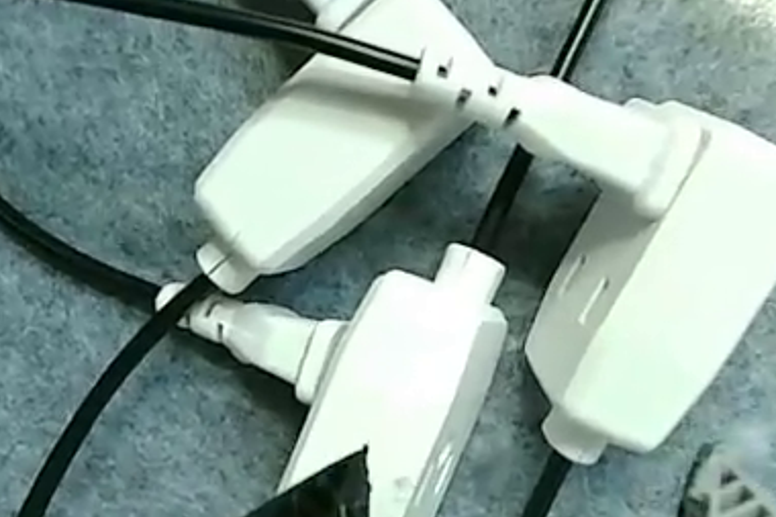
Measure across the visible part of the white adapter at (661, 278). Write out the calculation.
Real span ≈ 5.4 cm
Edges: (552, 444), (756, 136)
Span in pixels = √((756 − 552)² + (444 − 136)²) = 369 px
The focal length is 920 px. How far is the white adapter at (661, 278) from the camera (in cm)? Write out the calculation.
Depth = focal length × real span ÷ span in pixels = 920 × 5.4 ÷ 369 = 13.5 cm
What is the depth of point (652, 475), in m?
0.159
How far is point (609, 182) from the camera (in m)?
0.123
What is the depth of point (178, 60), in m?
0.161
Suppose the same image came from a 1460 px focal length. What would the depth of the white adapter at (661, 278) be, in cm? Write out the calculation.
Depth = focal length × real span ÷ span in pixels = 1460 × 5.4 ÷ 369 = 21.4 cm
